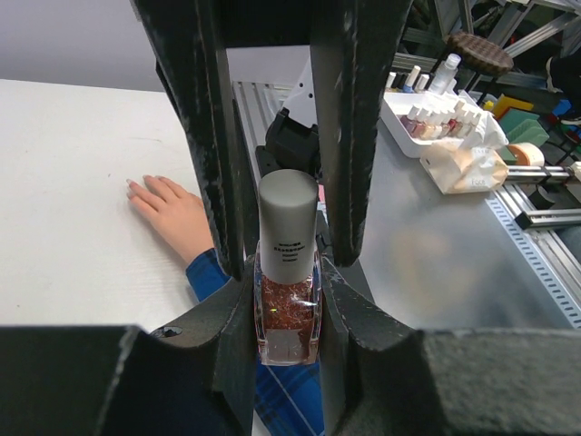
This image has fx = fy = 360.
(1) Please work out how wide the white cylindrical cap at (287, 191) is.
Solution: 1.5 cm
(2) How far is the bottle at (287, 267) from where the picture was taken?
Solution: 10.2 cm
